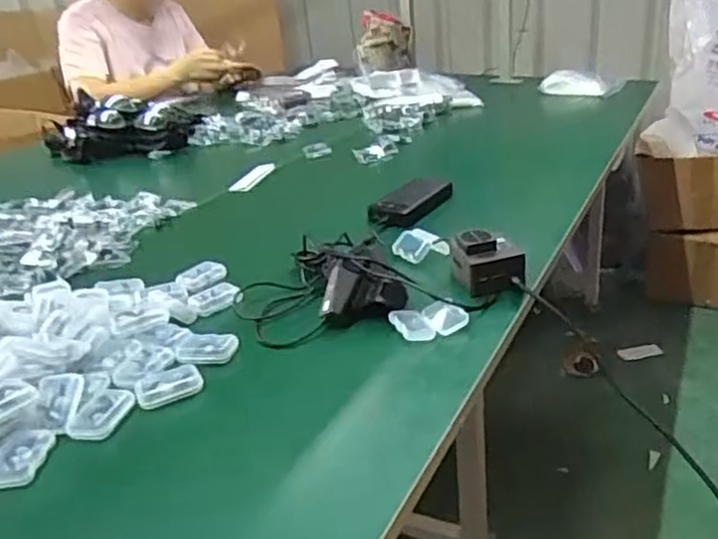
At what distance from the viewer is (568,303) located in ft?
6.566

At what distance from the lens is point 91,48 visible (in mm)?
1840

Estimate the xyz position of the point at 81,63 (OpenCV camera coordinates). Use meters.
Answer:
(-0.678, -0.520, 1.827)

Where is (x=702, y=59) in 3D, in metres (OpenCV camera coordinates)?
(1.050, -0.646, 1.854)

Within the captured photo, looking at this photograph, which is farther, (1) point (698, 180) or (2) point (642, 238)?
(2) point (642, 238)

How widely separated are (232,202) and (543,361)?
37.76 inches

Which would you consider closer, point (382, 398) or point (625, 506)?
point (382, 398)

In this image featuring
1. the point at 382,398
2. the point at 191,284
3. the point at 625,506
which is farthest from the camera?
the point at 625,506

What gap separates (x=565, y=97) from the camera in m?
1.597

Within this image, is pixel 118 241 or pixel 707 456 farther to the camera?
pixel 707 456

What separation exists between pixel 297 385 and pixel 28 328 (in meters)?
0.272

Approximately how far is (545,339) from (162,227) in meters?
1.133

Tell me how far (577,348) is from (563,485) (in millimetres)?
498

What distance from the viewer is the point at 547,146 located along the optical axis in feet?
5.448

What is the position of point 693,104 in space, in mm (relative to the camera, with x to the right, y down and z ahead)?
(1039, -513, 1891)

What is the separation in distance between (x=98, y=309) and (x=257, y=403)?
19.9cm

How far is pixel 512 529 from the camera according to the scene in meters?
1.275

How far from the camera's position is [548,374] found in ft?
5.485

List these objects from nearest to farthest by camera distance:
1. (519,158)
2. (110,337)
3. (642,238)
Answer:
(110,337) → (519,158) → (642,238)

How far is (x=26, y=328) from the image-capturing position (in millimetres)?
727

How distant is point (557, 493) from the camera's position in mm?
1347

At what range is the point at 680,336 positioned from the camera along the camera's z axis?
1826 millimetres

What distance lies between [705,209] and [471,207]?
0.744 meters
